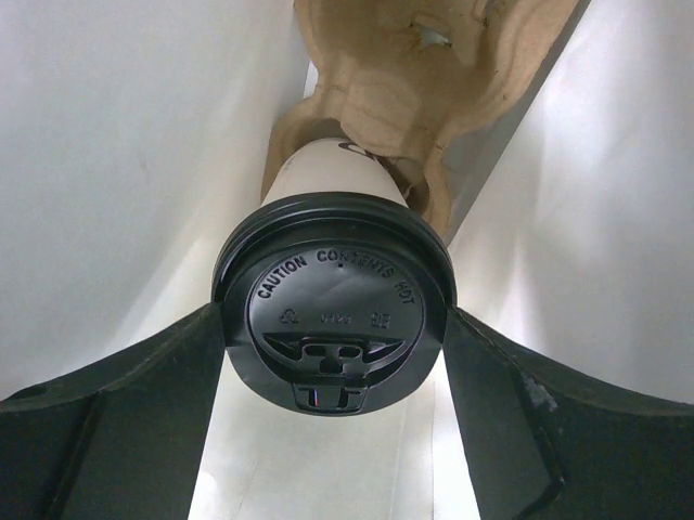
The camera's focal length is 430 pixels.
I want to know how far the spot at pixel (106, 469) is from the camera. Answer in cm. It's about 7.3cm away.
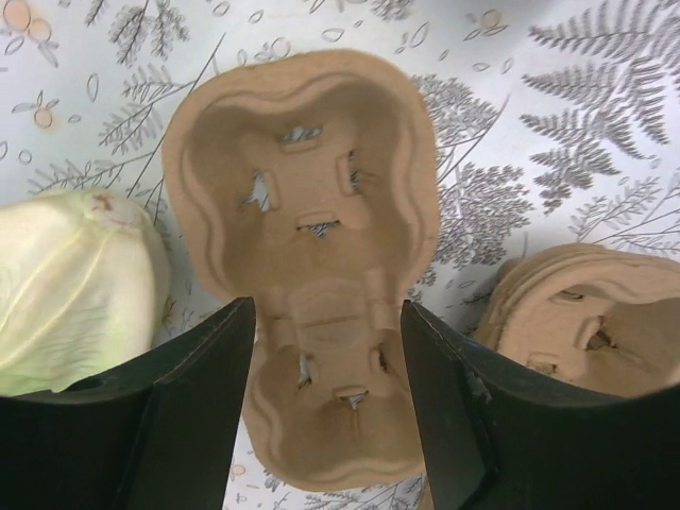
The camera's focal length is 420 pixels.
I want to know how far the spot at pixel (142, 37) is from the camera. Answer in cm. It's about 18.3cm away.
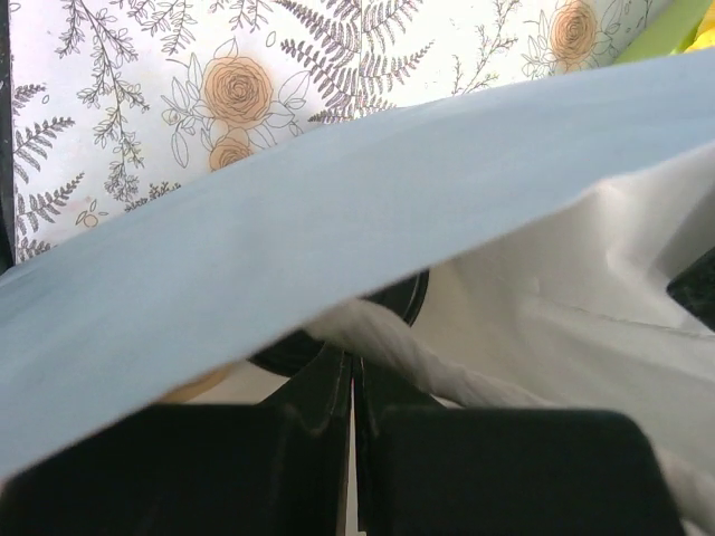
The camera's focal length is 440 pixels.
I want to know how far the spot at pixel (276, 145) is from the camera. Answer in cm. It's about 27.5cm away.
